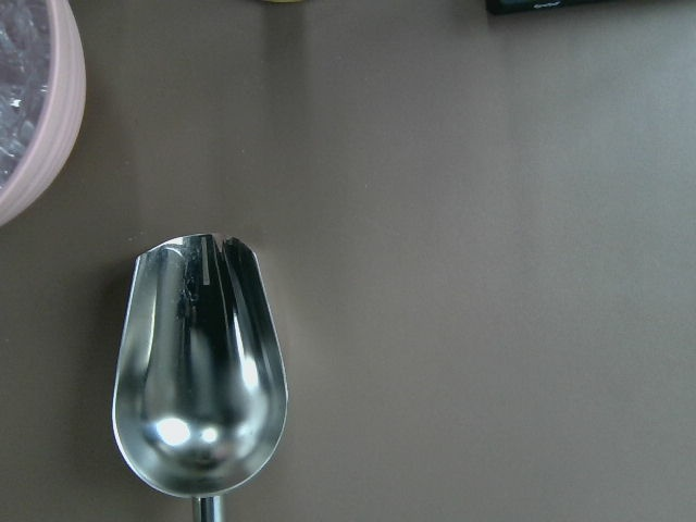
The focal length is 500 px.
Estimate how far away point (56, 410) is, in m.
0.316
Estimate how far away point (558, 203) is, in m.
0.326
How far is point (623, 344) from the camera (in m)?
0.333
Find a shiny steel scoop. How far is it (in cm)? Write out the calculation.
Location: (201, 392)
Opposite edges: (188, 496), (220, 236)
Size in the image = √((220 − 188)² + (496 − 236)²) = 262 px
Real size ≈ 15.0 cm
Distance from the camera = focal length × real size ÷ size in the image = 500 × 15.0 ÷ 262 = 28.6 cm
